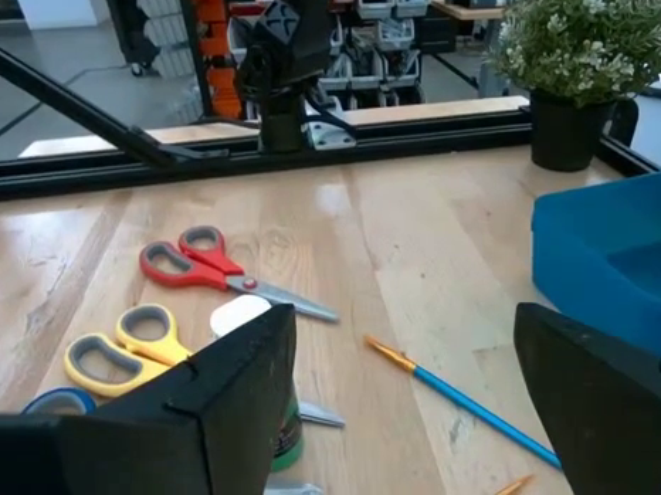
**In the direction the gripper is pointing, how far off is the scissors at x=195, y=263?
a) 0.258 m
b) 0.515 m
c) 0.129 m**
a

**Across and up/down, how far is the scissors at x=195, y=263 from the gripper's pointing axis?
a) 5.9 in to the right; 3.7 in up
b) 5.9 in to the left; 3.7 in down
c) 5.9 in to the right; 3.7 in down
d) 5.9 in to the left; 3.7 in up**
b

